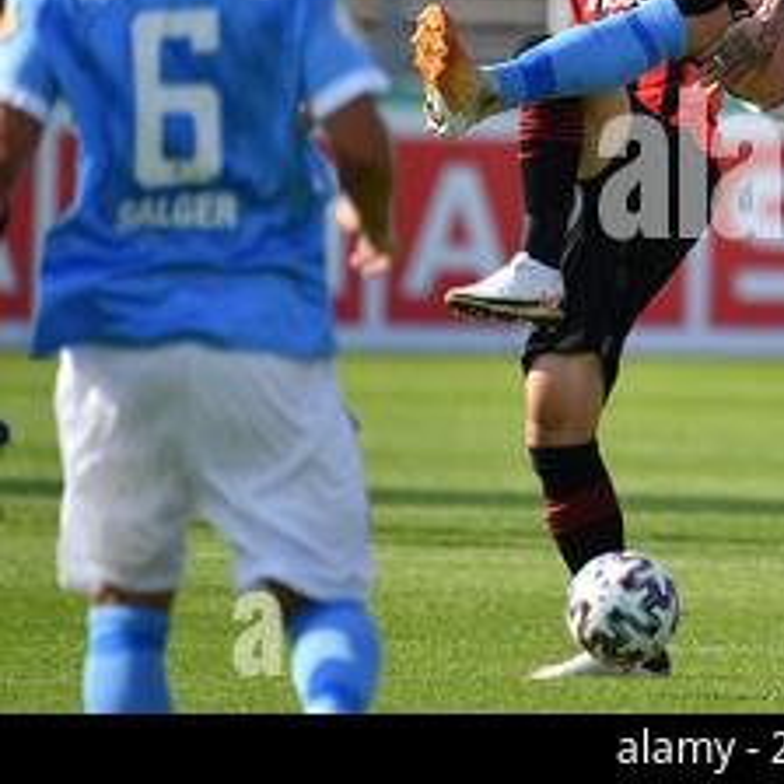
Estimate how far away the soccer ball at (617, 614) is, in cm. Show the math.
Opposite edges: (566, 606), (681, 606)
Physical span ≈ 27.2 cm
Apparent span = 681 − 566 = 115 px
Focal length ≈ 7230 px
Distance from the camera = focal length × physical span ÷ apparent span = 7230 × 27.2 ÷ 115 = 1710.1 cm
